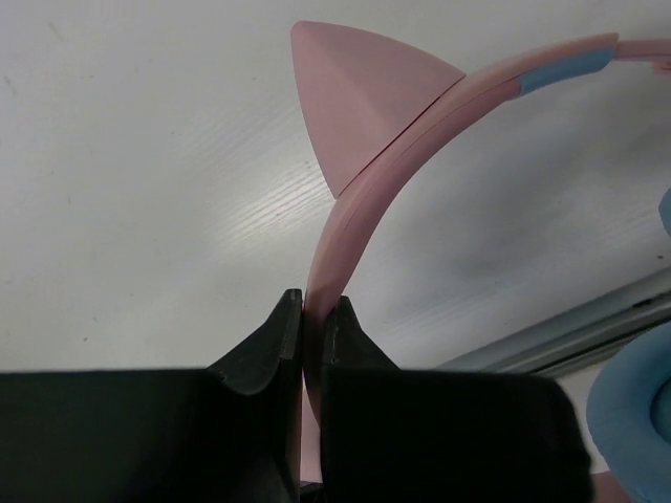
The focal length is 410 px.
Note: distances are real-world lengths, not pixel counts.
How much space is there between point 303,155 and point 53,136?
0.218 m

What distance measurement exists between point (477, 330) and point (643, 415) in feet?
0.511

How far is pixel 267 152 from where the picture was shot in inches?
12.20

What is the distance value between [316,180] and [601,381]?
0.708ft

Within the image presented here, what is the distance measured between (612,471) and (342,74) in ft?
0.563

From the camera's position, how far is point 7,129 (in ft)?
1.148

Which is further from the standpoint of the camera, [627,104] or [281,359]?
[627,104]

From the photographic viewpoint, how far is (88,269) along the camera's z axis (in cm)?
36.7

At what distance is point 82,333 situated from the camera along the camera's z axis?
15.19 inches

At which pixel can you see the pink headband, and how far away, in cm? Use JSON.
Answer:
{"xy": [361, 200], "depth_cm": 11.7}

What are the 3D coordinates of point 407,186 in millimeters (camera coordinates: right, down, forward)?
(51, -50, 295)

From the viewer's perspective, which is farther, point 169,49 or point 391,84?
point 169,49

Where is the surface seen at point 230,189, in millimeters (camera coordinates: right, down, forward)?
(-83, -52, 323)

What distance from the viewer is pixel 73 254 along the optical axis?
1.201 ft

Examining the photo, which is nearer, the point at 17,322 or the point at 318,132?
the point at 318,132

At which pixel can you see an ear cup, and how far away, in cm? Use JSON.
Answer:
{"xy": [640, 418], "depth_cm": 15.4}

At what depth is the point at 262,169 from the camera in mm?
314

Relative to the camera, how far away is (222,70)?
11.91 inches

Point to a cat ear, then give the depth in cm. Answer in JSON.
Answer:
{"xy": [361, 94], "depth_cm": 11.5}

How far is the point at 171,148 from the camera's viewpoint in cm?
32.5
